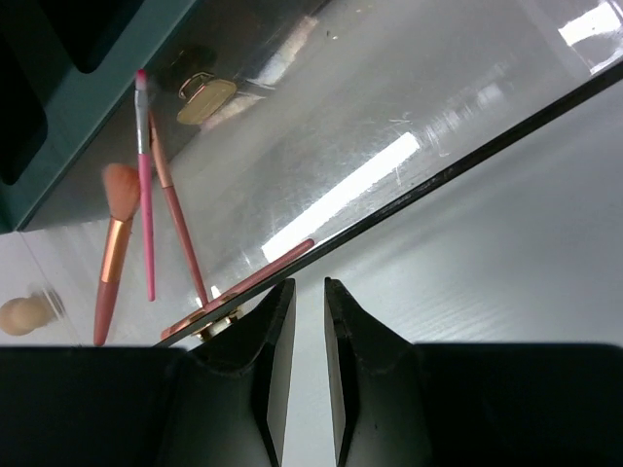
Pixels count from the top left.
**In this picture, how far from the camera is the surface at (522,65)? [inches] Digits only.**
7.4

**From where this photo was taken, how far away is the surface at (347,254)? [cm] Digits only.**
24.6

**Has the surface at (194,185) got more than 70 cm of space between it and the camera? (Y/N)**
N.

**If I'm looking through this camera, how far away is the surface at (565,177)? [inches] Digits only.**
7.4

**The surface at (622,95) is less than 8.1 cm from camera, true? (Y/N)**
N.

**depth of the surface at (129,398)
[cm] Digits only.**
3.1

